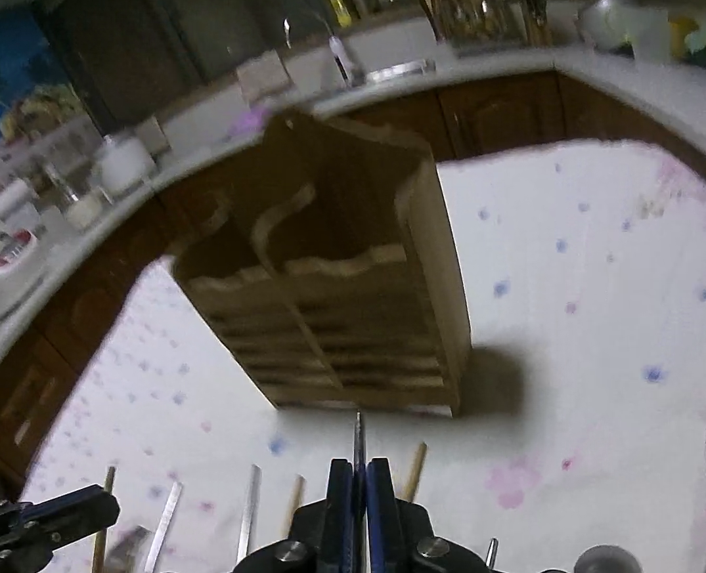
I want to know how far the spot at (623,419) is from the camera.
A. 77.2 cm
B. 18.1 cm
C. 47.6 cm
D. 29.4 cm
B

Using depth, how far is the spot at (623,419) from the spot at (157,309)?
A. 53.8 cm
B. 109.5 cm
A

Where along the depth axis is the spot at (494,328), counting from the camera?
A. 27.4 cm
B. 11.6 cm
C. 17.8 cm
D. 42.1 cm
A

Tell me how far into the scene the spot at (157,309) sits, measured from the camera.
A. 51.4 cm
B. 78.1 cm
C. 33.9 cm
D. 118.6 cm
A

